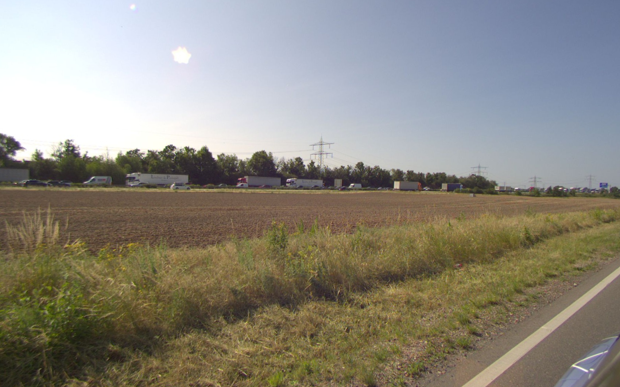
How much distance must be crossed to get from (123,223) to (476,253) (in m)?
12.7

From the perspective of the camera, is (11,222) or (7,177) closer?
(11,222)

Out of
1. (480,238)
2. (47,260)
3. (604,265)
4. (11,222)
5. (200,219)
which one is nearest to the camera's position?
(47,260)

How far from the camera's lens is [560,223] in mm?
14674

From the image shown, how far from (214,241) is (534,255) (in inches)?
328

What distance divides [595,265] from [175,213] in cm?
1800

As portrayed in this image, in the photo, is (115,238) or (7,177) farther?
(7,177)

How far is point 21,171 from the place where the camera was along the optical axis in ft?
252

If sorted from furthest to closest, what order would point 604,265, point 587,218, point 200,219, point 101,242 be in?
point 587,218 → point 200,219 → point 101,242 → point 604,265

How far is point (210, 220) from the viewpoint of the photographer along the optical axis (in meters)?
16.5

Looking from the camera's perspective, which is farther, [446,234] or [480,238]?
[480,238]

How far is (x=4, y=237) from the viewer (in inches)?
389

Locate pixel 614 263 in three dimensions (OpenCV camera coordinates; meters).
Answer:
(6.50, 1.43, 8.10)

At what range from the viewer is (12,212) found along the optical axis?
18045mm

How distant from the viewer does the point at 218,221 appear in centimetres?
1618

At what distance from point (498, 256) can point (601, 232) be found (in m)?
8.05

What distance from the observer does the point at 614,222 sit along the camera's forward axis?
63.1 ft

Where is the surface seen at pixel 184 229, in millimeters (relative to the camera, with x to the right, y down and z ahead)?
(-4463, 1221, 12671)

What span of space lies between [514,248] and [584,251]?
1497 mm

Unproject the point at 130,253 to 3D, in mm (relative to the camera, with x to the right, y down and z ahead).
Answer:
(-4097, 1312, 8092)

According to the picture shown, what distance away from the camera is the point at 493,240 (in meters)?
10.0

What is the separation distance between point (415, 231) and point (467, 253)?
1.34 metres

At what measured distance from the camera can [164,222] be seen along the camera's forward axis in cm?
1512
